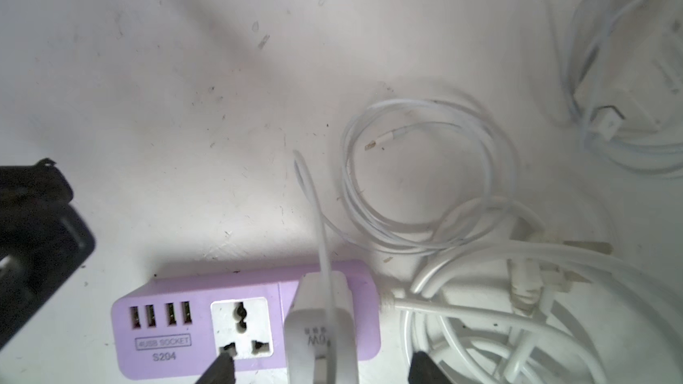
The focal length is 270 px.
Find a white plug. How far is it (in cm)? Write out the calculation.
Pixel: (307, 338)
Edge pixels: (286, 356), (356, 351)
Size in pixels = √((356 − 286)² + (356 − 351)²) = 70 px
True size ≈ 2.8 cm
Depth = focal length × true size / size in pixels = 270 × 2.8 / 70 = 10.8 cm
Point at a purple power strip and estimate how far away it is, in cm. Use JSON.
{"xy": [186, 339], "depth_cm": 16.1}
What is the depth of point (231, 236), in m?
0.19
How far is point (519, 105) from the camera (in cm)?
17.6
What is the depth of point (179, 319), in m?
0.16
